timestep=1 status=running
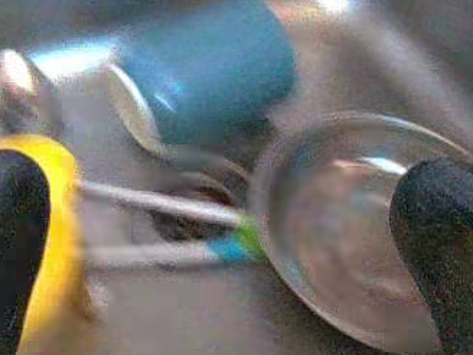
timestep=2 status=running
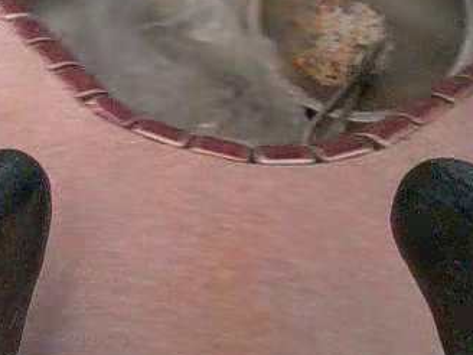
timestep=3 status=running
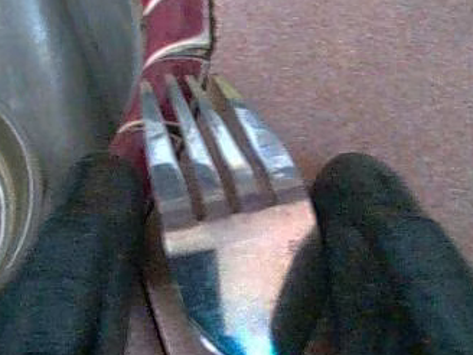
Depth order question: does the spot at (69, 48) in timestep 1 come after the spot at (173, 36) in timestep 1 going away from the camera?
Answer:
Yes
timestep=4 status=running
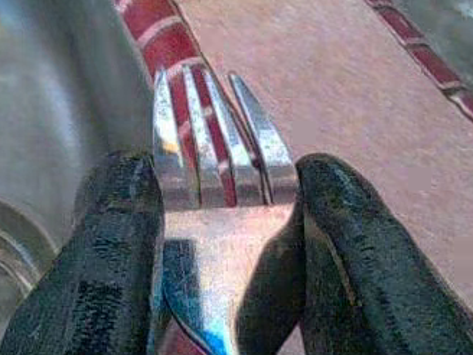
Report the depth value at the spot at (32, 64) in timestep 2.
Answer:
Approximately 20.8cm
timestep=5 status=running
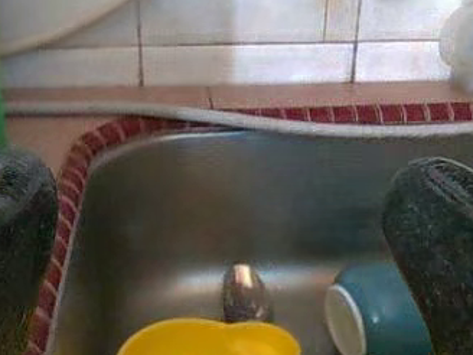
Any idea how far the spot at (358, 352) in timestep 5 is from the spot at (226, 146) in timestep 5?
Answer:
Approximately 16.8cm
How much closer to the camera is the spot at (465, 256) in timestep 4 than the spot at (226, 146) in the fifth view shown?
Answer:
29.2cm
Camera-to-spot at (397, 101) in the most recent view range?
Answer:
Approximately 48.8cm
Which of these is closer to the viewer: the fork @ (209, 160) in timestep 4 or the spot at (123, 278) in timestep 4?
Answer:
The spot at (123, 278) in timestep 4
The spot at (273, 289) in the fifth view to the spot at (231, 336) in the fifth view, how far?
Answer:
Approximately 11.3cm
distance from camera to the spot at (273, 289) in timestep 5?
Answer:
Approximately 47.8cm
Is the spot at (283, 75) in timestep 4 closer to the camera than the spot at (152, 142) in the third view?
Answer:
No
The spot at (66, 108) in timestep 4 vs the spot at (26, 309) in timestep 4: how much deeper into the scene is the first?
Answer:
Approximately 26.4cm
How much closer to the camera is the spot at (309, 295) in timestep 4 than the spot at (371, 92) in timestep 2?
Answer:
36.6cm
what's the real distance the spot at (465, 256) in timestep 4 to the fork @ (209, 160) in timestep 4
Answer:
Approximately 7.9cm
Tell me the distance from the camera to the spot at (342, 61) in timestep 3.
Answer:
Approximately 12.6cm
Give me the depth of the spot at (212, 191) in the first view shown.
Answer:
Approximately 34.2cm
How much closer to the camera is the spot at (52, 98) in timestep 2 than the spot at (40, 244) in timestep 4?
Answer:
8.3cm
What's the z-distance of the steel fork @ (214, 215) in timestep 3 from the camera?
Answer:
Approximately 9.4cm
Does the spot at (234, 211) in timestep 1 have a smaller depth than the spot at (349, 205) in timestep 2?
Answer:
No
